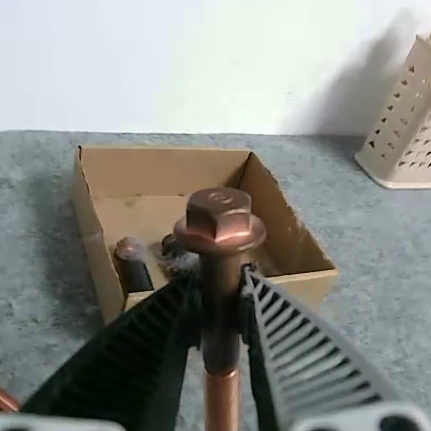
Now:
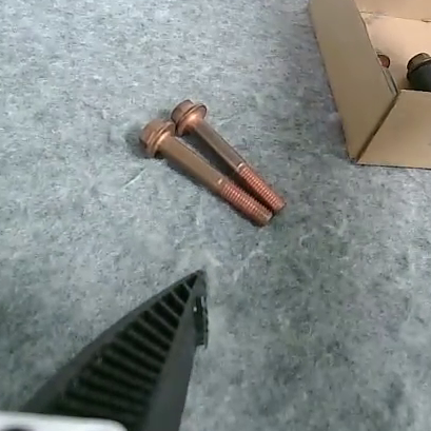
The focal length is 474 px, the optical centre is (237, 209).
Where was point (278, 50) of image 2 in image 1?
[40, 248]
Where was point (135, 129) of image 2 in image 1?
out of view
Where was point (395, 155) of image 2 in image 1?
hidden
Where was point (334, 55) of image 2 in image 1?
[90, 249]
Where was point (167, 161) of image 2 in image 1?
out of view
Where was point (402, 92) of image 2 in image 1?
[128, 296]
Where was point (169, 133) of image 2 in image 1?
out of view
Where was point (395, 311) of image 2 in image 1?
out of view
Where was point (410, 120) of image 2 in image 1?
hidden
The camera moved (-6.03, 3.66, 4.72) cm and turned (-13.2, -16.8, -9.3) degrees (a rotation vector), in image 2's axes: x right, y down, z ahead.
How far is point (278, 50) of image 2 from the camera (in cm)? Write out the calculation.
Match in image 1: (40, 248)
Lens distortion: small
Without the rotation = (40, 248) rotated by (13.2, 16.8, 9.3) degrees = (193, 119)
Shift in x = 193 - 278 = -85 px
Pixels from centre = 193 - 237 = -44 px
Depth = (focal length * move right - pixels from centre * move ahead) / shift = (474 * (-6.03) - (-44) * 4.72) / (-85) = (-2858.22 - (-207.68)) / (-85) = -2650.54 / (-85) = 31.2 cm
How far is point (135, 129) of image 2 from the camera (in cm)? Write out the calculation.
Match in image 1: out of view, so can't triangulate
Depth ~ 25.0 cm
